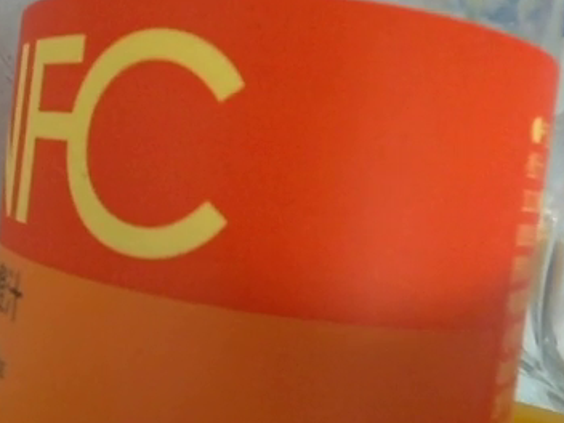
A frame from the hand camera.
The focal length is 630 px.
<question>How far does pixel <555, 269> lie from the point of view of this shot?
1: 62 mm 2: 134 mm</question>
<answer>2</answer>
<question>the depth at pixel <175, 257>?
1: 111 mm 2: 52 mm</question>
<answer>2</answer>
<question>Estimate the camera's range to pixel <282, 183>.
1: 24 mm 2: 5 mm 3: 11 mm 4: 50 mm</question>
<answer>4</answer>
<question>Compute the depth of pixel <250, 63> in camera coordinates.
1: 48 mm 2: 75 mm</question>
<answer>1</answer>
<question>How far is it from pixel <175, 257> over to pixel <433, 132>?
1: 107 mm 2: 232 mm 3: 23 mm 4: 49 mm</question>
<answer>3</answer>
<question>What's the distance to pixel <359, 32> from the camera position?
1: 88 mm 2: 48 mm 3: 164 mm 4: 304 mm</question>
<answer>2</answer>
